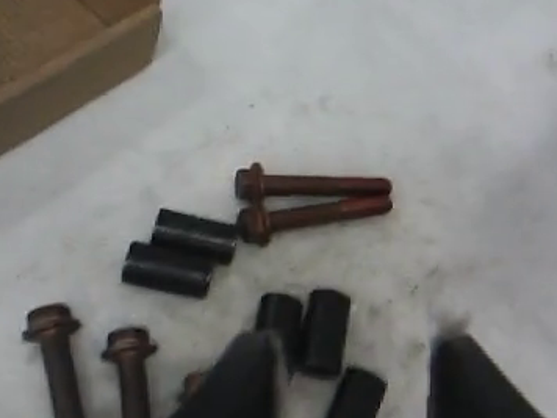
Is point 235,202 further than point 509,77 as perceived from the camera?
No

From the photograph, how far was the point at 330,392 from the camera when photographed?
31.3 cm

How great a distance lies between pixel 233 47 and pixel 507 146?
0.505 feet

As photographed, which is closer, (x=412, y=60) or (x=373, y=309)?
(x=373, y=309)

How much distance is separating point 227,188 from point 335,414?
0.112 meters

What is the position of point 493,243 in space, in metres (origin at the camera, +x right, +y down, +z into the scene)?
(0.105, 0.017, 0.371)

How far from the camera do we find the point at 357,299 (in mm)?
338

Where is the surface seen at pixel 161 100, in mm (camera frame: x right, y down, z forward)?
(-54, -51, 366)

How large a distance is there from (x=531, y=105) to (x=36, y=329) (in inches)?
11.21

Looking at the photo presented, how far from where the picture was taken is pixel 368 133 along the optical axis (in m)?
0.387

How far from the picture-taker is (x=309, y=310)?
0.316 m

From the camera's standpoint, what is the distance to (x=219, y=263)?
0.329 m

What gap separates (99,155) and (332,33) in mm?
148

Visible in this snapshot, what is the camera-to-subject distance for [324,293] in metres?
0.318

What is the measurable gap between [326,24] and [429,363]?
0.194m

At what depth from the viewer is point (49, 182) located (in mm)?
331

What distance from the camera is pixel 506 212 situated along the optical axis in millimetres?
382

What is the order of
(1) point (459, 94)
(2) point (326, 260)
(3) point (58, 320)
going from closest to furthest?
1. (3) point (58, 320)
2. (2) point (326, 260)
3. (1) point (459, 94)

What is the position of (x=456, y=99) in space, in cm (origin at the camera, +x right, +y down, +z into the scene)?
(9.7, -6.0, 41.4)

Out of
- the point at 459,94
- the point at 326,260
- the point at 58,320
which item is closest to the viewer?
the point at 58,320

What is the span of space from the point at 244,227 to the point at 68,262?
0.072m

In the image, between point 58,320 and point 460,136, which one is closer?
point 58,320

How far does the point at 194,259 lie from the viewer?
1.029ft
